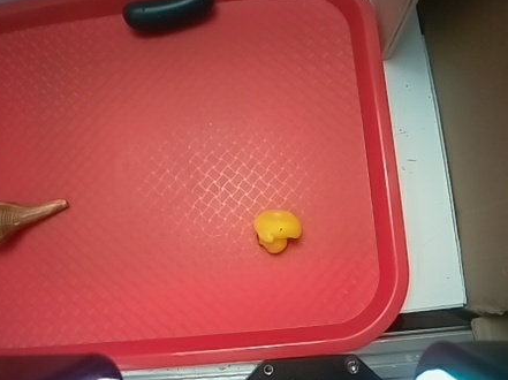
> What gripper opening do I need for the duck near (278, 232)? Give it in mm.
34 mm.
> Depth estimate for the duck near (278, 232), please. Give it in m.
0.281 m.
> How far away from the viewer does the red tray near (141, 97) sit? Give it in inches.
12.1 in.
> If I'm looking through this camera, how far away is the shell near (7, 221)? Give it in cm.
28.6 cm.
